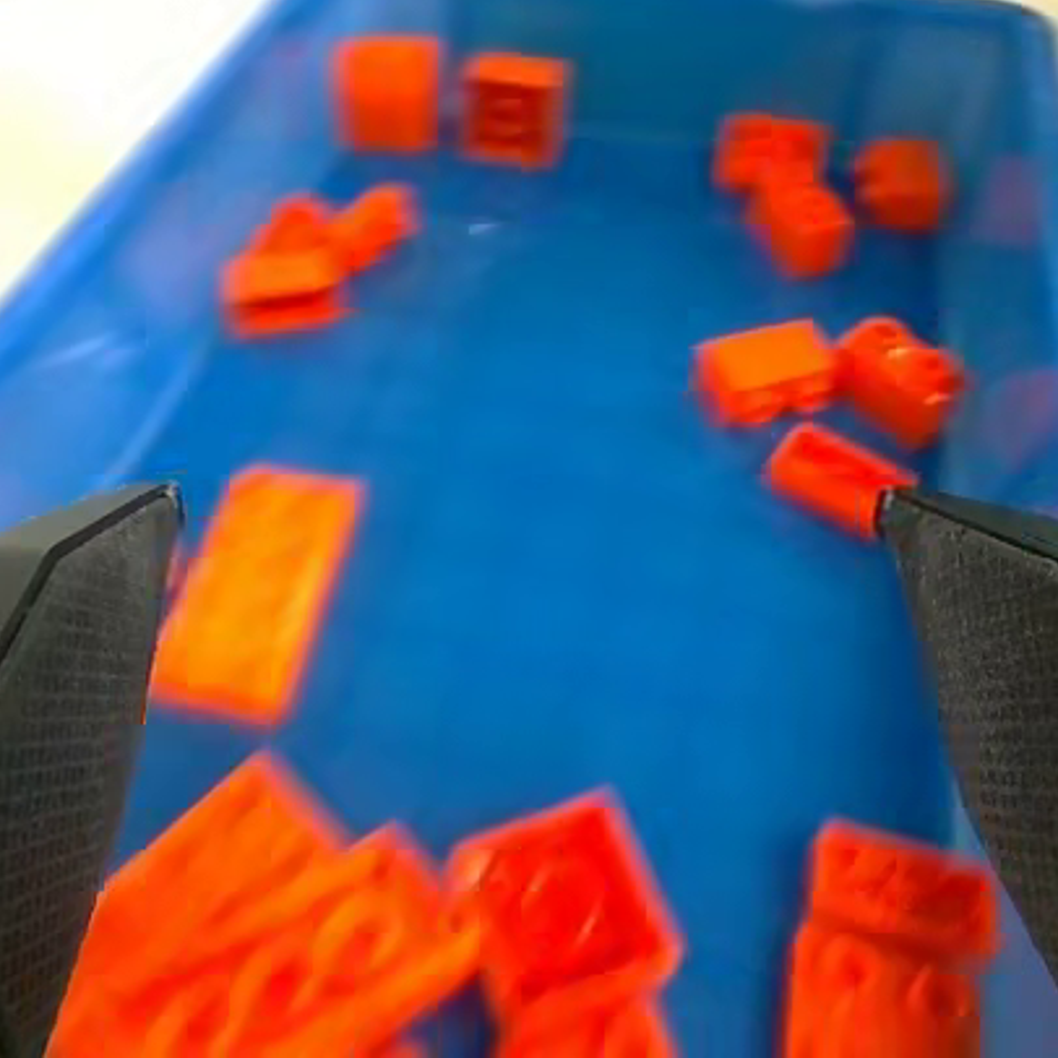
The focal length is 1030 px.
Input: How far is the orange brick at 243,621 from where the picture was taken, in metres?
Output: 0.222 metres
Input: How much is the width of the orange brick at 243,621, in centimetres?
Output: 3.0 centimetres
